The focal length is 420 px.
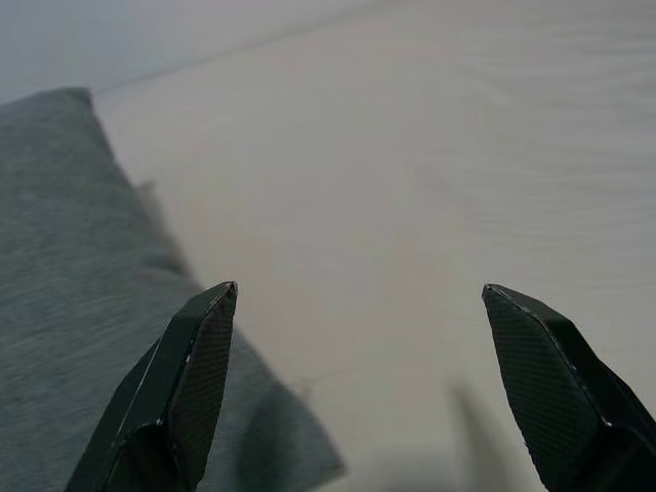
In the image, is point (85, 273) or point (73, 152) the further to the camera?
point (73, 152)

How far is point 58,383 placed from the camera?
0.136m

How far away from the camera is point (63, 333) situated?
0.475ft

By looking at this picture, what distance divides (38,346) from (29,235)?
6.8 centimetres

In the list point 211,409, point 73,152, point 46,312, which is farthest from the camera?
point 73,152

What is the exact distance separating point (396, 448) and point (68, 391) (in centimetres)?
11.6

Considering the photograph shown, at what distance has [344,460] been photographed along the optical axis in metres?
0.155

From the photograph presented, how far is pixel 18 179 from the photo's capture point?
0.705 ft

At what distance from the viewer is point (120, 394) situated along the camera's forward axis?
7.2 centimetres

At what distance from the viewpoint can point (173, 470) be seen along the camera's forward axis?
2.80 inches

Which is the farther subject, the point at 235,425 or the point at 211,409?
the point at 235,425

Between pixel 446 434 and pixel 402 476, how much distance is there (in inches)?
0.90

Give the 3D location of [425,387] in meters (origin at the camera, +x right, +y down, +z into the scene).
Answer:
(0.040, 0.061, 0.170)

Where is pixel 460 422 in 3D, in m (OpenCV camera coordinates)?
(0.051, 0.070, 0.159)

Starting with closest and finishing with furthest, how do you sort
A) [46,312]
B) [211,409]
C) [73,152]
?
[211,409]
[46,312]
[73,152]

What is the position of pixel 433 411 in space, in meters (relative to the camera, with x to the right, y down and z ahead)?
(0.042, 0.068, 0.163)

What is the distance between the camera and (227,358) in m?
0.102

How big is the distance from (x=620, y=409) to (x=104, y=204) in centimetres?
22.7

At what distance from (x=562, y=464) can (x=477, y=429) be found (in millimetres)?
88

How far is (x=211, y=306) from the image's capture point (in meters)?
0.093

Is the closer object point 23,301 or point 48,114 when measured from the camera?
point 23,301

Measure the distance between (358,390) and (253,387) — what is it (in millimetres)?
44

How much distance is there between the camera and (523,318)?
0.091 metres
